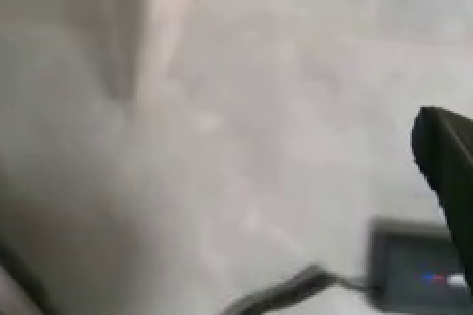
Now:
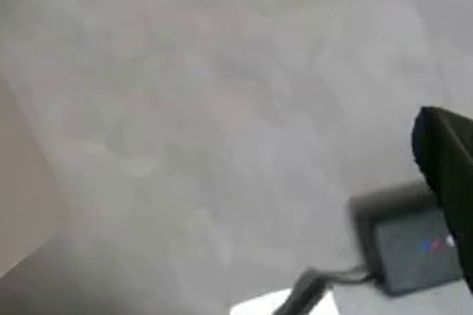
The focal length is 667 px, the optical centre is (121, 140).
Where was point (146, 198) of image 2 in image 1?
[200, 149]
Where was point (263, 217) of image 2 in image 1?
[295, 202]
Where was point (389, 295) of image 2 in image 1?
[380, 309]
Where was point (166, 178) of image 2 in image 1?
[224, 138]
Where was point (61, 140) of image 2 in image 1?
[146, 71]
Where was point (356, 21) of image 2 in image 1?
[435, 69]
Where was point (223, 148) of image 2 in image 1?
[282, 131]
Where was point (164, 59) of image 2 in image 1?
[259, 38]
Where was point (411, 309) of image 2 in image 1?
out of view
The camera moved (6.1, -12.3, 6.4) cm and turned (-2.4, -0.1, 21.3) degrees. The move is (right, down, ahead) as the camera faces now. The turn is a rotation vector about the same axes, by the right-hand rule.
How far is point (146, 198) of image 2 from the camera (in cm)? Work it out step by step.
Match in image 1: (200, 149)
Lens distortion: small
Corrected for the turn = (200, 149) rotated by (2.4, 0.1, -21.3) degrees = (194, 92)
Parallax in y = 92 - 198 = -106 px
Pixels from centre = 92 - 140 = -48 px
Depth = (focal length * move down - pixels from centre * move ahead) / parallax = (667 * (-12.3) - (-48) * 6.4) / (-106) = (-8204.1 - (-307.2)) / (-106) = -7896.9 / (-106) = 74.5 cm
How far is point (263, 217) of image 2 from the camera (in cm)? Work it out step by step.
Match in image 1: (295, 202)
Lens distortion: small
Corrected for the turn = (295, 202) rotated by (2.4, 0.1, -21.3) degrees = (302, 107)
Parallax in y = 107 - 217 = -110 px
Pixels from centre = 107 - 140 = -33 px
Depth = (focal length * move down - pixels from centre * move ahead) / parallax = (667 * (-12.3) - (-33) * 6.4) / (-110) = (-8204.1 - (-211.2)) / (-110) = -7992.9 / (-110) = 72.7 cm
